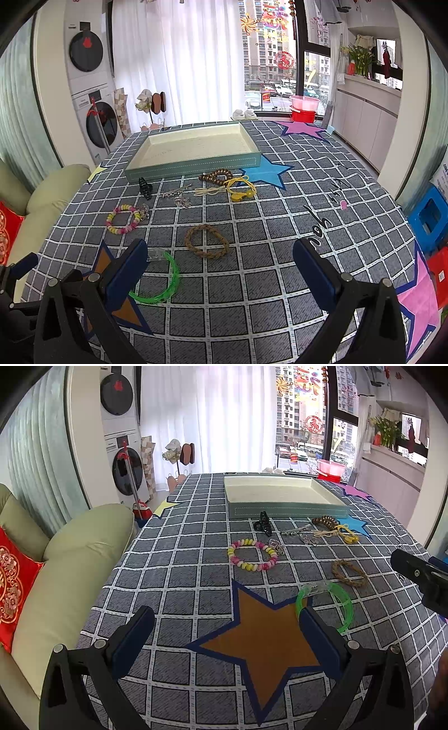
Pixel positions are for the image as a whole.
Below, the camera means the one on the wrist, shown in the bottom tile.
Operator: What is the depth value of the checked cloth near (179,562)?
Robot: Measured from the camera, the checked cloth near (179,562) is 9.7 inches away.
Operator: Give me the depth of the teal tray near (288,511).
Robot: Seen from the camera, the teal tray near (288,511) lies at a depth of 12.7 inches.
Operator: How far do you reckon the checked cloth near (179,562) is from the teal tray near (288,511)?
Robot: Between the checked cloth near (179,562) and the teal tray near (288,511), the distance is 9.1 inches.
Operator: Let me know the depth of the spot at (201,701).
Robot: The spot at (201,701) appears at a camera distance of 4.4 inches.
Operator: How far from the camera would you say the spot at (183,628) is?
Robot: As far as I can tell, the spot at (183,628) is 6.6 inches from the camera.
Operator: Now find how far the spot at (188,579) is from the spot at (201,701).
Robot: In the real scene, the spot at (201,701) and the spot at (188,579) are separated by 5.9 inches, point to point.
Operator: Determine whether the spot at (278,660) is positioned at a distance of less than 2 inches from the camera.
Robot: no
Operator: depth check: the spot at (188,579) vs the spot at (93,553), which is farther
Robot: Given the spot at (188,579) and the spot at (93,553), the farther one from the lens is the spot at (93,553).
